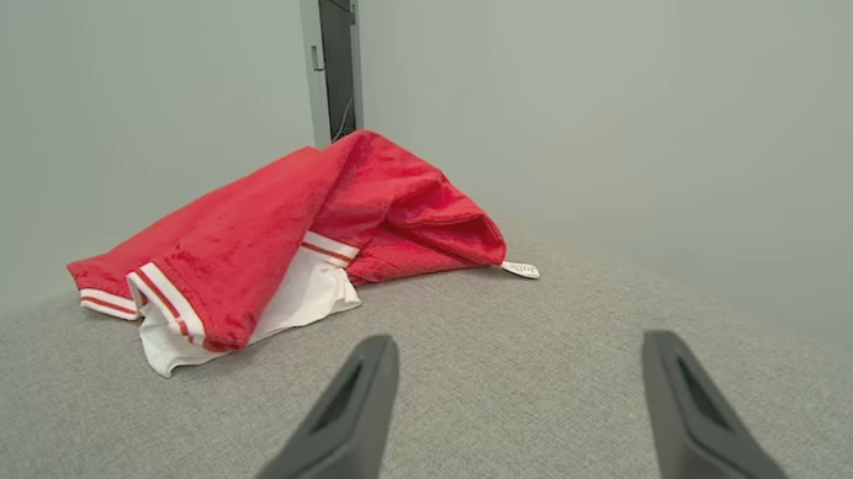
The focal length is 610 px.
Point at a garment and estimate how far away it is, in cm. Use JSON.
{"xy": [345, 214], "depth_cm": 42.9}
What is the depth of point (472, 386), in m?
0.344
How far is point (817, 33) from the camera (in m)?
0.631
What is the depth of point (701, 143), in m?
0.758
